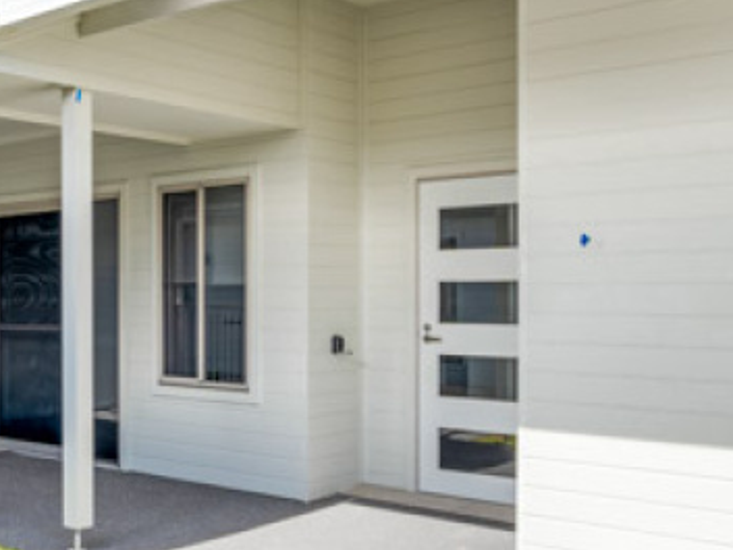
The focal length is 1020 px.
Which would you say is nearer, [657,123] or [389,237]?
[657,123]

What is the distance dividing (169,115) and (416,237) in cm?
182

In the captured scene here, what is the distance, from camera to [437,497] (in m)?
6.58

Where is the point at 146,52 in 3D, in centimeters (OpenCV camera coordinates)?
(-115, -115, 520)

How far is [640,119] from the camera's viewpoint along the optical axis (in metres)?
4.76

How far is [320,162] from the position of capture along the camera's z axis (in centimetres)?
658

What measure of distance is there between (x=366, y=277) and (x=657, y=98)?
2.59 m

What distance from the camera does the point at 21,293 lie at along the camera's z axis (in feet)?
25.3

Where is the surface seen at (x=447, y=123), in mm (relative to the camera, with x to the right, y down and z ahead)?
(442, -932, 6632)

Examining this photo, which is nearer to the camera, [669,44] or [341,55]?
[669,44]

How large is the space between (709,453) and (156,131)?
3.62m

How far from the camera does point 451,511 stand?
6.14 metres

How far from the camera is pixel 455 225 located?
6.62 m

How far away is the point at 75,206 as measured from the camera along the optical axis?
4828mm

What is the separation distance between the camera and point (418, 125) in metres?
6.75

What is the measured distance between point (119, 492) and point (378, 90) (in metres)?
3.12

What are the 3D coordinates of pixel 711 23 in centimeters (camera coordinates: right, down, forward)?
(133, -101, 462)

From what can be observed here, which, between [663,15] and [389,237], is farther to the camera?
[389,237]

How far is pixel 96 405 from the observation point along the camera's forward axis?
7.49 meters

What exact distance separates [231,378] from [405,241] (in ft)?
4.70

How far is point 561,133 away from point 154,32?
6.79ft
